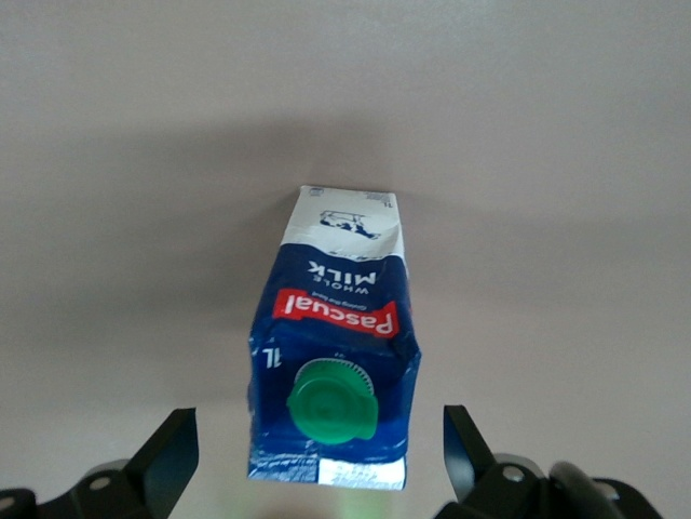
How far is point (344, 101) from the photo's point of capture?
0.995 ft

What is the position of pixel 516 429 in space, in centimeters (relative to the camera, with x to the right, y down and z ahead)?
(18.0, 18.0, 44.4)

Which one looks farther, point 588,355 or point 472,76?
point 588,355

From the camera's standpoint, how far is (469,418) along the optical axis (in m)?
0.137

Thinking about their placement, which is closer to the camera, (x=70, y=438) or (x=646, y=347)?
(x=646, y=347)

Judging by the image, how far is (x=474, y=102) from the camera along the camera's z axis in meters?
0.304

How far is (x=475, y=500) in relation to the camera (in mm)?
95

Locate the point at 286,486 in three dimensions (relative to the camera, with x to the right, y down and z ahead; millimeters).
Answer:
(-71, 260, 481)

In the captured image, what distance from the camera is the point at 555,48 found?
0.947 ft

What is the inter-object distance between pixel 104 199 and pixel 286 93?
17.1cm

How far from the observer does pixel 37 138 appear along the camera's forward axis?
0.313 m

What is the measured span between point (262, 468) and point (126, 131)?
0.862 ft

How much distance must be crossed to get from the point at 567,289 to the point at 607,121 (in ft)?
0.469

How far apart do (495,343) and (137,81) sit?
14.54 inches

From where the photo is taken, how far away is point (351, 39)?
11.27 inches

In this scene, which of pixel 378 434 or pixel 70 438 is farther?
pixel 70 438

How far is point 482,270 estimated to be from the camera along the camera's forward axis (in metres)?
0.363
